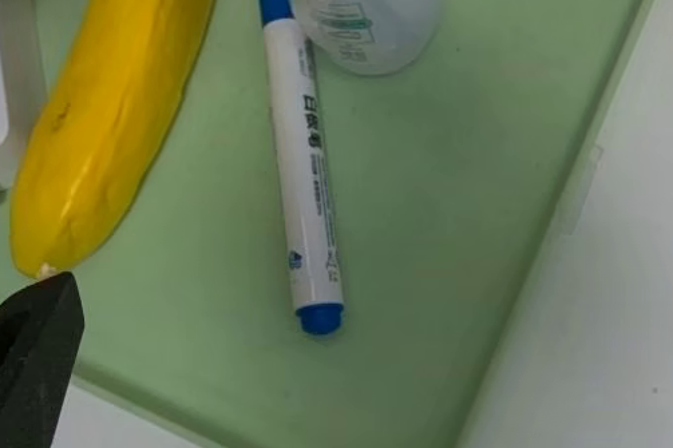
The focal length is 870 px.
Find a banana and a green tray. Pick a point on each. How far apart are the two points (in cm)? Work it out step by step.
Banana: pixel (105, 122), depth ≈ 28.3 cm
Green tray: pixel (336, 413), depth ≈ 28.6 cm
Offset across the image ≈ 12.2 cm
Depth offset = 28.6 - 28.3 = 0.3 cm
Straight-line distance = sqrt(offset across the image^2 + depth offset^2) = sqrt(12.2^2 + 0.3^2) = 12.2 cm
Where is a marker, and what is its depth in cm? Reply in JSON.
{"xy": [295, 108], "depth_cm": 28.8}
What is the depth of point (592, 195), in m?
0.28
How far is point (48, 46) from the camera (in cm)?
33.1
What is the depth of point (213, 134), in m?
0.31
